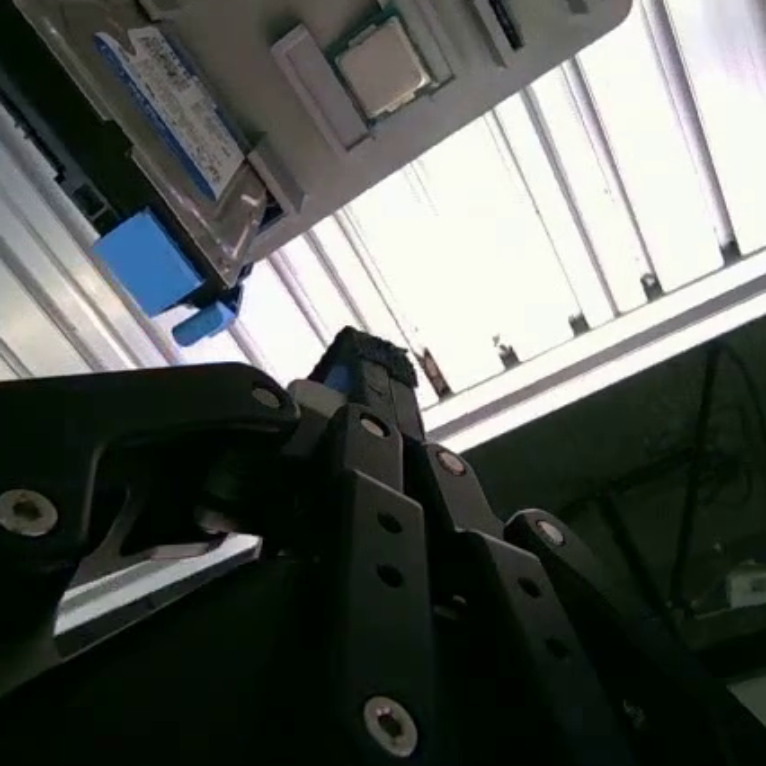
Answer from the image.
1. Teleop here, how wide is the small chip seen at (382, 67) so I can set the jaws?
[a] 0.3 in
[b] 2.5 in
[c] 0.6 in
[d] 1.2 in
[d]
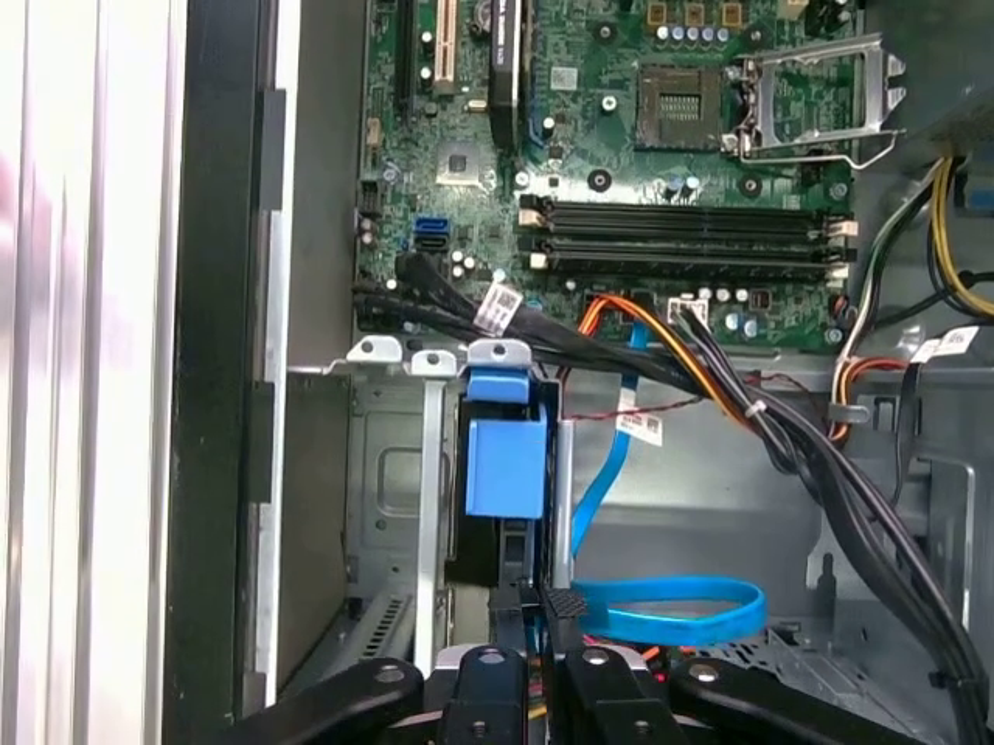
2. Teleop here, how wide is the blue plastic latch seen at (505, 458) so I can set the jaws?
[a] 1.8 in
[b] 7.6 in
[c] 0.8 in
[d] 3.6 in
[c]
